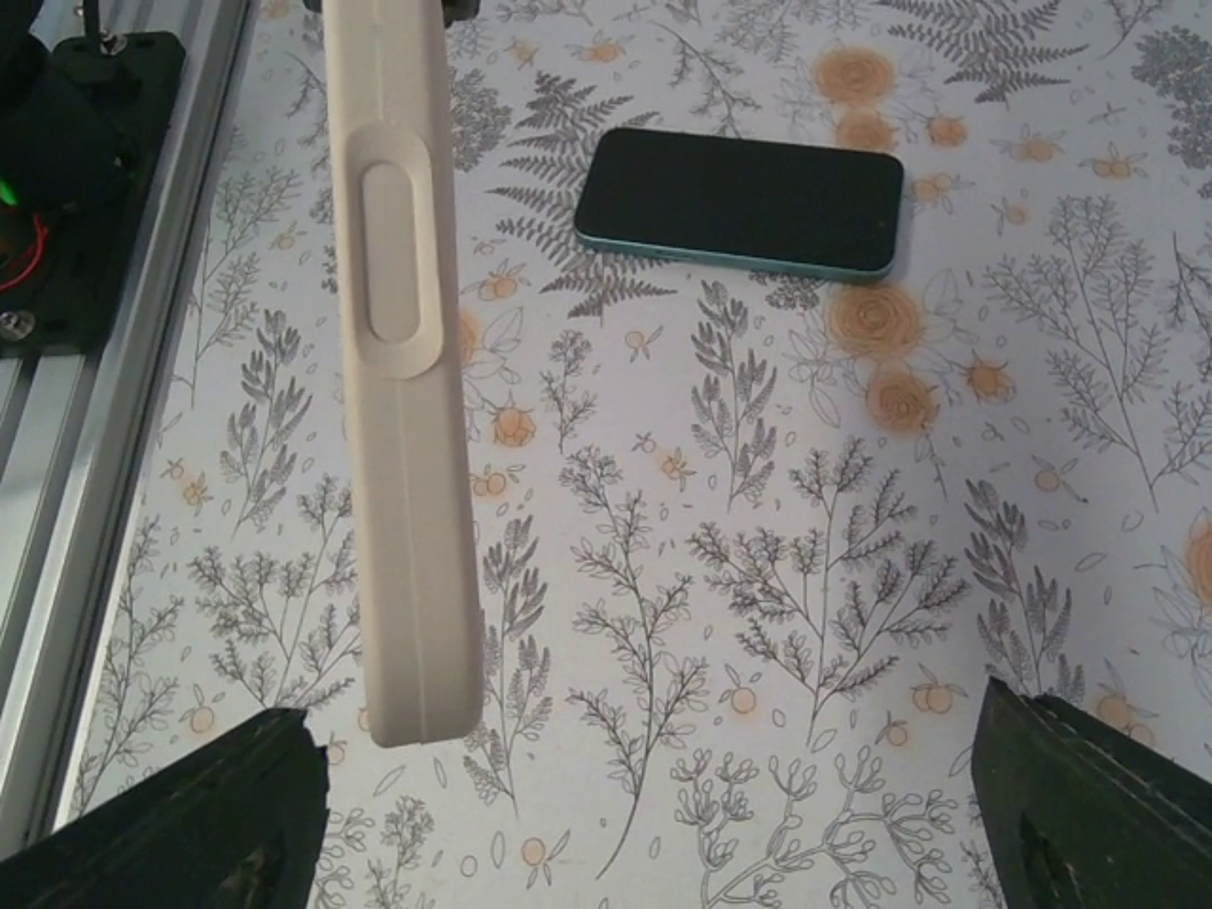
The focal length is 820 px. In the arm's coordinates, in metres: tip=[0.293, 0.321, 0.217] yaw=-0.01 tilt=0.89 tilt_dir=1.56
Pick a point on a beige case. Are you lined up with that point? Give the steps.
Beige case: at (436, 677)
Spot straight below the gripper: (672, 814)
Gap right in the image ≈ -0.023 m
Gap up in the image ≈ 0.005 m
Image right, in the arm's axes = (cos(yaw), sin(yaw)) = (cos(-0.01), sin(-0.01)) = (1.000, -0.010)
Image up, in the arm's axes = (-sin(yaw), cos(yaw)) = (0.010, 1.000)
Move = gap right × image right + gap up × image up = -0.023 × (1.000, -0.010) + 0.005 × (0.010, 1.000) = (-0.023, 0.005) m
Target = tip + move = (0.293, 0.321) + (-0.023, 0.005) = (0.270, 0.326) m
Distance to move = √((-0.023)² + 0.005²) = 0.024 m
Lined up (within 0.02 m)? 0.024 ≥ 0.02, so no
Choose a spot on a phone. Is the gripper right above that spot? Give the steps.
Phone: at (760, 207)
Spot straight below the gripper: (672, 814)
Gap right in the image ≈ 0.041 m
Gap up in the image ≈ 0.255 m
Image right, in the arm's axes = (cos(yaw), sin(yaw)) = (cos(-0.01), sin(-0.01)) = (1.000, -0.010)
Image up, in the arm's axes = (-sin(yaw), cos(yaw)) = (0.010, 1.000)
Move = gap right × image right + gap up × image up = 0.041 × (1.000, -0.010) + 0.255 × (0.010, 1.000) = (0.044, 0.255) m
Target = tip + move = (0.293, 0.321) + (0.044, 0.255) = (0.337, 0.576) m
Distance to move = √(0.044² + 0.255²) = 0.259 m
Lined up (within 0.02 m)? 0.259 ≥ 0.02, so no
